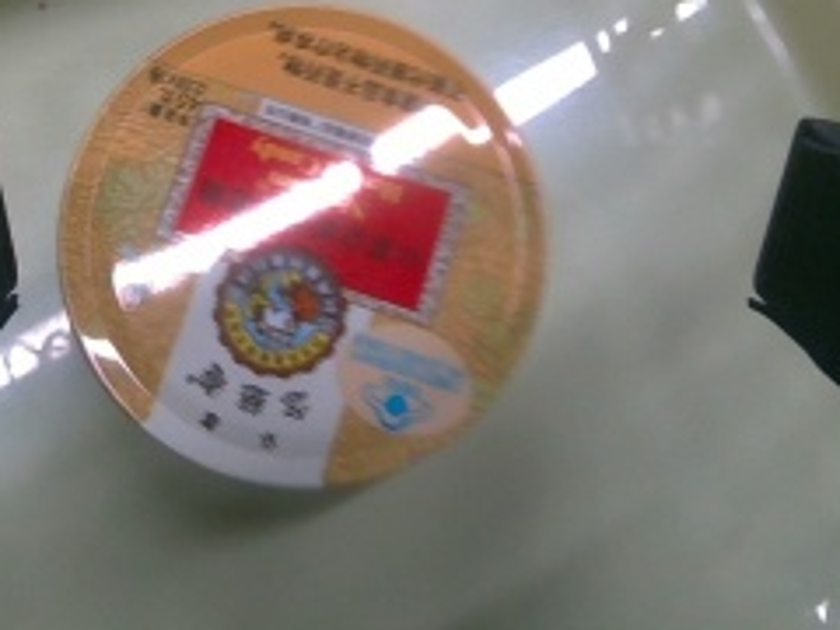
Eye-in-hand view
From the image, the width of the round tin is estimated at 6.7 cm.
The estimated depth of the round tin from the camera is 10.7 cm.
